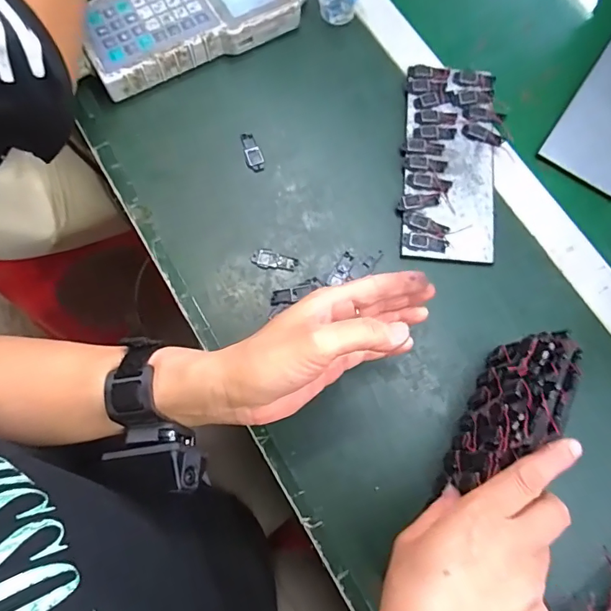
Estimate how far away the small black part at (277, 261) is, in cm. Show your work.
Endpoints: (252, 255), (295, 269)
True size ≈ 3.9 cm
Size in pixels = √((295 - 252)² + (269 - 255)²) = 45 px
Focal length ≈ 460 px
Distance from the camera = focal length · true size / size in pixels = 460 · 3.9 / 45 = 39.9 cm
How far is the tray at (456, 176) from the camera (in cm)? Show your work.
Endpoints: (457, 69), (443, 260)
True size ≈ 17.7 cm
Size in pixels = √((457 - 443)² + (260 - 69)²) = 192 px
Distance from the camera = focal length · true size / size in pixels = 460 · 17.7 / 192 = 42.4 cm
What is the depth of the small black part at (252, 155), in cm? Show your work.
Endpoints: (245, 133), (258, 171)
True size ≈ 3.8 cm
Size in pixels = √((258 - 245)² + (171 - 133)²) = 40 px
Distance from the camera = focal length · true size / size in pixels = 460 · 3.8 / 40 = 43.7 cm
